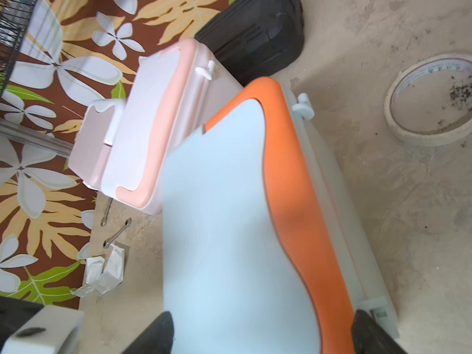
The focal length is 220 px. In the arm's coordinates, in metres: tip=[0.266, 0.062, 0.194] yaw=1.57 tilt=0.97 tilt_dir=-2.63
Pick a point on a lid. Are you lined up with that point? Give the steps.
Lid: at (160, 85)
Spot straight below the gripper: (301, 314)
Error right in the image ≈ -0.178 m
Error up in the image ≈ 0.238 m
Image right, in the arm's axes = (cos(yaw), sin(yaw)) = (cos(1.57), sin(1.57)) = (0.001, 1.000)
Image up, in the arm's axes = (-sin(yaw), cos(yaw)) = (-1.000, 0.001)
Move = error right × image right + error up × image up = -0.178 × (0.001, 1.000) + 0.238 × (-1.000, 0.001) = (-0.238, -0.178) m
New position = tip + move = (0.266, 0.062) + (-0.238, -0.178) = (0.028, -0.116) m
Distance to move = √((-0.238)² + (-0.178)²) = 0.297 m
Lined up (within 0.02 m)? 0.297 ≥ 0.02, so no
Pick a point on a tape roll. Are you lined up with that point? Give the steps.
Tape roll: at (450, 62)
Spot straight below the gripper: (301, 314)
Error right in the image ≈ 0.119 m
Error up in the image ≈ 0.219 m
Image right, in the arm's axes = (cos(yaw), sin(yaw)) = (cos(1.57), sin(1.57)) = (0.001, 1.000)
Image up, in the arm's axes = (-sin(yaw), cos(yaw)) = (-1.000, 0.001)
Move = error right × image right + error up × image up = 0.119 × (0.001, 1.000) + 0.219 × (-1.000, 0.001) = (-0.219, 0.119) m
New position = tip + move = (0.266, 0.062) + (-0.219, 0.119) = (0.047, 0.181) m
Distance to move = √((-0.219)² + 0.119²) = 0.249 m
Lined up (within 0.02 m)? 0.249 ≥ 0.02, so no
